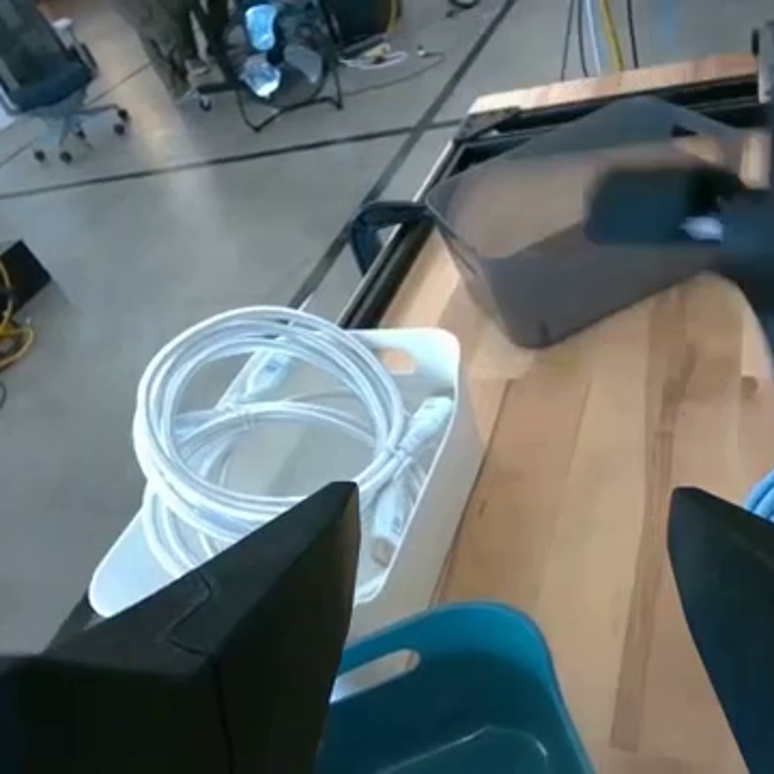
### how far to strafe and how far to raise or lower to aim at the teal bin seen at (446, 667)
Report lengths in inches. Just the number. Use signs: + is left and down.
[0.5, 5.4]

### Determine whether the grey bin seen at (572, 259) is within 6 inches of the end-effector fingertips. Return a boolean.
False

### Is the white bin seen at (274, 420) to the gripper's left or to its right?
left

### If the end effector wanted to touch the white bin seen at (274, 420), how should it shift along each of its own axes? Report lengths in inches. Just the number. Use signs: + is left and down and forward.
[4.5, 3.8, 10.9]

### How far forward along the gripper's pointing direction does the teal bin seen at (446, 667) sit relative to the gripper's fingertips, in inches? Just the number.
4.8

